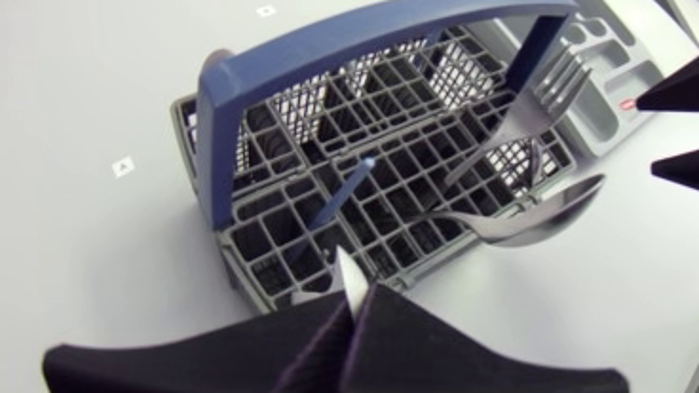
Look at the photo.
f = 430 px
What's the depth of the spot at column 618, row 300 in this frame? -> 35.6 centimeters
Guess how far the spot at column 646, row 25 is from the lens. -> 64.0 centimeters
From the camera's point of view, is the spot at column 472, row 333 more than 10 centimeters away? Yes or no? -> yes
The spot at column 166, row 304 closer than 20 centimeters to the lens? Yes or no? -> no
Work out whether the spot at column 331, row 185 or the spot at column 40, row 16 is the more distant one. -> the spot at column 40, row 16
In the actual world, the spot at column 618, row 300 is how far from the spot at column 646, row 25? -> 60.6 centimeters
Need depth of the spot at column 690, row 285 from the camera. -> 38.1 centimeters
